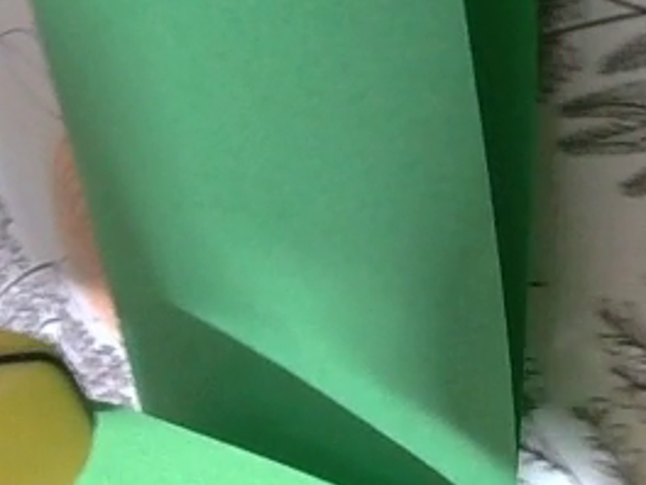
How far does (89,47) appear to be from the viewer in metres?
0.138

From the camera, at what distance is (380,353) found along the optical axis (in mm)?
112

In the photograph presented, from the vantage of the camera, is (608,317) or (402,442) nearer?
(608,317)

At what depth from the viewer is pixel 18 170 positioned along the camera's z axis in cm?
19.2

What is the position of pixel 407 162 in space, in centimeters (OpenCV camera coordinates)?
(0.9, -0.8, 9.9)

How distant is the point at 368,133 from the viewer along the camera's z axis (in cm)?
10.1

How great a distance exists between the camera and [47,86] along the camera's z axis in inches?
6.62

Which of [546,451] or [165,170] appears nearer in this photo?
[546,451]

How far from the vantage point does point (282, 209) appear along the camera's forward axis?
11.5 cm

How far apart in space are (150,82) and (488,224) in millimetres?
54

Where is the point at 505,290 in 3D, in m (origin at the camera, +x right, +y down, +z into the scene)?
(0.019, 0.005, 0.100)

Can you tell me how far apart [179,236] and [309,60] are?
4.1 centimetres

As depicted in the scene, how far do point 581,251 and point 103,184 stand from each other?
0.084 meters

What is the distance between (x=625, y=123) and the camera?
0.081 m

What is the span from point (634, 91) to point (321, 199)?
41 mm

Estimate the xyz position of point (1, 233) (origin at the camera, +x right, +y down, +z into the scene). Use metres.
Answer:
(-0.070, -0.002, 0.213)

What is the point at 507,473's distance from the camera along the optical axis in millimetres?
105

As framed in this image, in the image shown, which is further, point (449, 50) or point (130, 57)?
point (130, 57)

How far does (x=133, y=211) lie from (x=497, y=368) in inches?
2.57

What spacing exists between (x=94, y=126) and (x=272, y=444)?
0.054m

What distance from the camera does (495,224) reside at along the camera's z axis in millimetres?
97
